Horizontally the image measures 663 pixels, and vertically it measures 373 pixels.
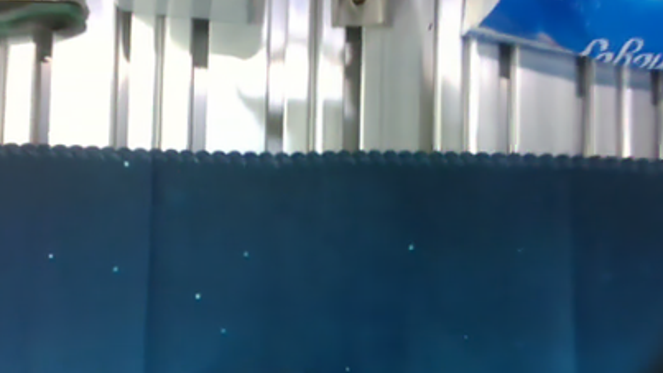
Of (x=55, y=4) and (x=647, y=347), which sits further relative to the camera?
(x=647, y=347)

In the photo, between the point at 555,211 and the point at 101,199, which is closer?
the point at 101,199

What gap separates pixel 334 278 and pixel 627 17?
18.9 centimetres

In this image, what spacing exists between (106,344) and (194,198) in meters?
0.09

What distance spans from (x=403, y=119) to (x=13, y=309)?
221mm

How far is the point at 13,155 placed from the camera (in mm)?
366

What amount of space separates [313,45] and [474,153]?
3.97 inches

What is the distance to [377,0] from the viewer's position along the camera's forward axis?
39.1 cm

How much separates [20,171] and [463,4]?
0.801 feet

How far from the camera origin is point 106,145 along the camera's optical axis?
1.227ft

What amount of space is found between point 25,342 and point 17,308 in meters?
0.02

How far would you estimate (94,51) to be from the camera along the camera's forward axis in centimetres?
37.9

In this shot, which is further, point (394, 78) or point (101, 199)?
point (394, 78)

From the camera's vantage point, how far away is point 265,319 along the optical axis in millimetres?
372

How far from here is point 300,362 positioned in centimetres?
37.1

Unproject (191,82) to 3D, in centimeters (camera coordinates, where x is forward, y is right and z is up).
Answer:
(38.3, -7.2, 5.4)

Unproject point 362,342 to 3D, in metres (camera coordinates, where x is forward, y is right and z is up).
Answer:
(0.376, 0.016, -0.079)

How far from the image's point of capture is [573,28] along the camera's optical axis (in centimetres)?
37.5

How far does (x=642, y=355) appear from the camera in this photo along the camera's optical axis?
0.39 meters

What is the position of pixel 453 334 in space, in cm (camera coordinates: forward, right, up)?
(38.1, 6.2, -7.5)

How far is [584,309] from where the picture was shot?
39.0 cm
